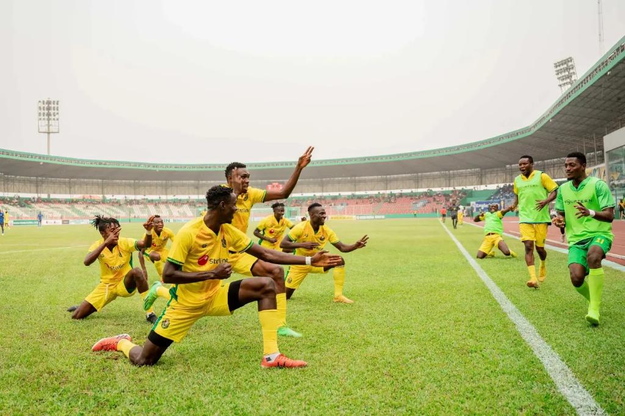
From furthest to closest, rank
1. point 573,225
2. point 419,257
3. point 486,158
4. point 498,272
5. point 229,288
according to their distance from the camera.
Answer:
1. point 486,158
2. point 419,257
3. point 498,272
4. point 573,225
5. point 229,288

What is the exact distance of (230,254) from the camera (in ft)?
16.2

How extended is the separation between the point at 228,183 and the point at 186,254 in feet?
6.54

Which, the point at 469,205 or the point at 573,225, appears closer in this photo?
the point at 573,225

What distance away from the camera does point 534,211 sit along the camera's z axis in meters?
7.34

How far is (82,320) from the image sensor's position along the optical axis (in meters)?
5.50

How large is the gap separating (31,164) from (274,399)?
7181 centimetres

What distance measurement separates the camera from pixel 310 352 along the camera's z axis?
12.9 ft

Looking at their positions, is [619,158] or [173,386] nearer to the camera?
[173,386]

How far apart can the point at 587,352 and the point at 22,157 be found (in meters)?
69.8

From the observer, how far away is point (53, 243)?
19000 mm

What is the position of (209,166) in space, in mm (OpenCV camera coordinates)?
(-19820, -8010, 74375)

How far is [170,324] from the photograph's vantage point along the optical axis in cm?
366

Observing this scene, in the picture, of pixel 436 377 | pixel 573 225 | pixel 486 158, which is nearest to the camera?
pixel 436 377

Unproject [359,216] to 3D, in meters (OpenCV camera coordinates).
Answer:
(8.17, 1.55, 67.94)

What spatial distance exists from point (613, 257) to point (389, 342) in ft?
30.5

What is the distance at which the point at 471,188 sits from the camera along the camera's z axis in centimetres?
7100

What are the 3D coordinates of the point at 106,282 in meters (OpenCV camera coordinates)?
(-3.07, 1.11, 5.79)

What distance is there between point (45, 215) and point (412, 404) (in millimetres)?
70805

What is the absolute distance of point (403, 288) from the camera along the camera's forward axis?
283 inches

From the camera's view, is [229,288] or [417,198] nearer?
[229,288]

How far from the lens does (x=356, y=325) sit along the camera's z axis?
4852mm

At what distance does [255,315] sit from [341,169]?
230 ft
